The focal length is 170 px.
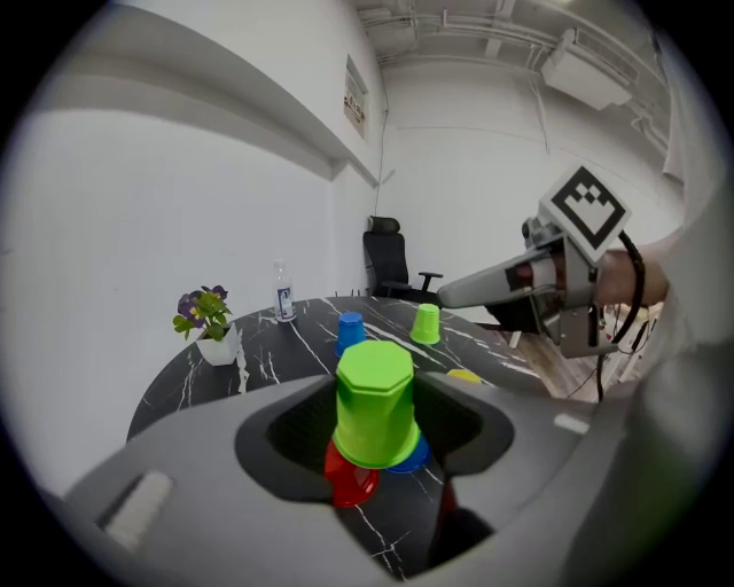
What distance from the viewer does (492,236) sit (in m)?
1.409

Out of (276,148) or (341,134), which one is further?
(341,134)

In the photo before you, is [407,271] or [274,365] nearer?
[274,365]

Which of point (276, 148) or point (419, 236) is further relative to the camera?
point (419, 236)

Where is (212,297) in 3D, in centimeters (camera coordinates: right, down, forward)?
(-30.1, 1.1, 26.5)

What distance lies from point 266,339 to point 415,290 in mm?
1426

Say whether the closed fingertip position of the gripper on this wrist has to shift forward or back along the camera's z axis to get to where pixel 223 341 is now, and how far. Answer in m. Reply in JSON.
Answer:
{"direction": "forward", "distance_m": 0.146}

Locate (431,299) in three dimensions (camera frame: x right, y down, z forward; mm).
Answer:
(524, 68, 1385)

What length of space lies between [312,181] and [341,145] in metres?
0.258

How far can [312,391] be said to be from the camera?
0.274 ft

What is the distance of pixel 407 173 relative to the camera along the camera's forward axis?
56.97 inches

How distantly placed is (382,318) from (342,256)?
74.4 centimetres

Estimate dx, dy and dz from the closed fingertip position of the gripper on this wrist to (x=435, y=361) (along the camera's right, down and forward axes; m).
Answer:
(0.124, 0.086, 0.206)

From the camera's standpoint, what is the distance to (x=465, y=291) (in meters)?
0.141

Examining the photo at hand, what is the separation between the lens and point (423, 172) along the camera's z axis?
4.616ft

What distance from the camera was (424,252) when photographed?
164.7 cm

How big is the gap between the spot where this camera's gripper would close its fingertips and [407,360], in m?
0.020

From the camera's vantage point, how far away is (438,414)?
0.265 ft

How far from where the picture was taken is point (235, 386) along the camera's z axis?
23.0cm

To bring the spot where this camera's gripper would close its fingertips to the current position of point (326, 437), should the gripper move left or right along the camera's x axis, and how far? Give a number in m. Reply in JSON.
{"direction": "left", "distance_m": 0.035}

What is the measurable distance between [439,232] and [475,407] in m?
1.734

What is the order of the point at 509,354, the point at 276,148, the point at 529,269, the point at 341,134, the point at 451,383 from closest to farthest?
1. the point at 451,383
2. the point at 529,269
3. the point at 509,354
4. the point at 276,148
5. the point at 341,134

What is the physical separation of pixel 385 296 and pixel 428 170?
1.269 metres

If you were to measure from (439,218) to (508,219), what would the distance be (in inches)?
27.14

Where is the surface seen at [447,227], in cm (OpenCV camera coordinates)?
(75.7, -61.7, 151.2)

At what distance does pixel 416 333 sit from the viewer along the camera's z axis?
0.387m

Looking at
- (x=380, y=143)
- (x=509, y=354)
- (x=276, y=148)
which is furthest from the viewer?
(x=380, y=143)
